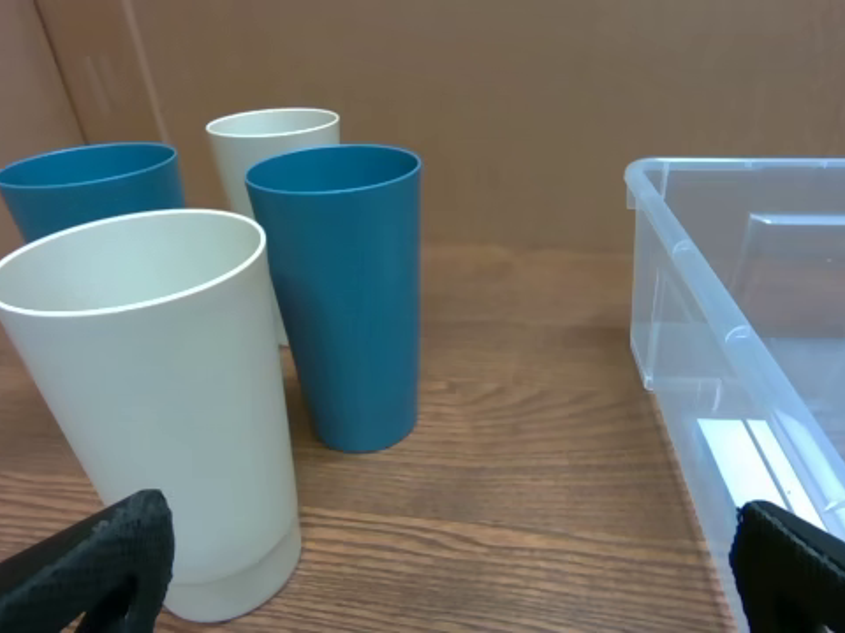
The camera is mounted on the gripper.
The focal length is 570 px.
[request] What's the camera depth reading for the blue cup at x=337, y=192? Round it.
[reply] 10 inches.
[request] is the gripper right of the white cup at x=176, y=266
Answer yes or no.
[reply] Yes.
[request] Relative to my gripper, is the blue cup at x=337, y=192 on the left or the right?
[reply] Left.
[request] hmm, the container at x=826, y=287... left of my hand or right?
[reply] Right.
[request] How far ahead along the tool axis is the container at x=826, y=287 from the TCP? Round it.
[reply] 12 inches.
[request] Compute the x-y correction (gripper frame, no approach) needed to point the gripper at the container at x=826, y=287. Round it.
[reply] 11 inches to the right / 4 inches down.
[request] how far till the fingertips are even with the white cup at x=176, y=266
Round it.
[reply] 6 inches.
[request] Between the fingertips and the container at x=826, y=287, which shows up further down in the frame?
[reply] The fingertips.
